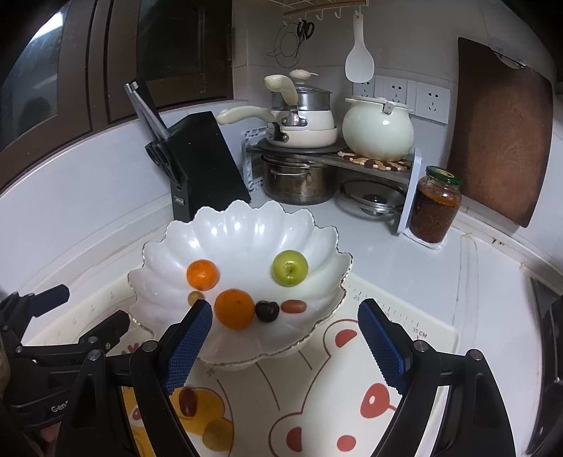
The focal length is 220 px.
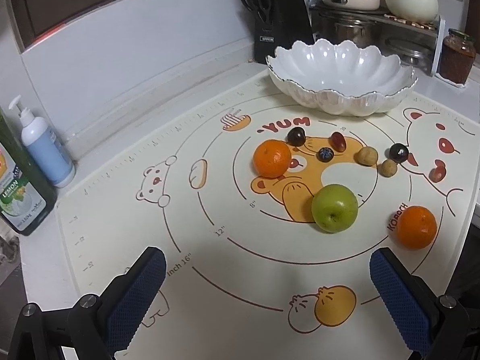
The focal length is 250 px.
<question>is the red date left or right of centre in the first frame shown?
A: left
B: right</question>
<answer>A</answer>
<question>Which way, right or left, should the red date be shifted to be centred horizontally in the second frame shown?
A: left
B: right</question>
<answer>A</answer>
